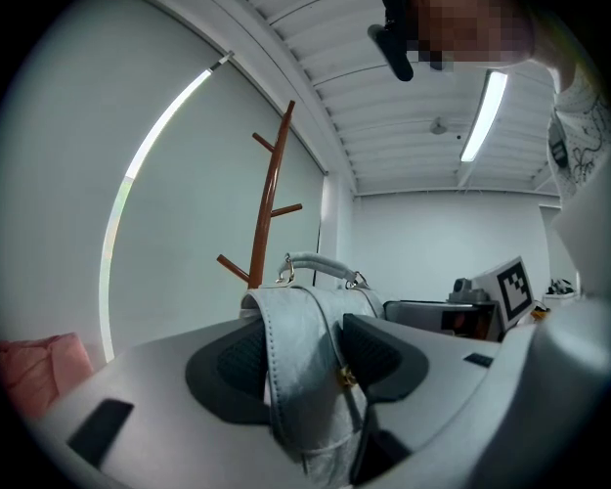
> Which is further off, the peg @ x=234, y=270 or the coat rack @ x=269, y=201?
the coat rack
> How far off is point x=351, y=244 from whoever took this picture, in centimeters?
246.9cm
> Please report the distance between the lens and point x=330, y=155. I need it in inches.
68.3in
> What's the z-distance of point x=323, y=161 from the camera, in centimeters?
178.7cm
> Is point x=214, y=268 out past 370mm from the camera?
yes
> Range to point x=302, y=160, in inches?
58.0in
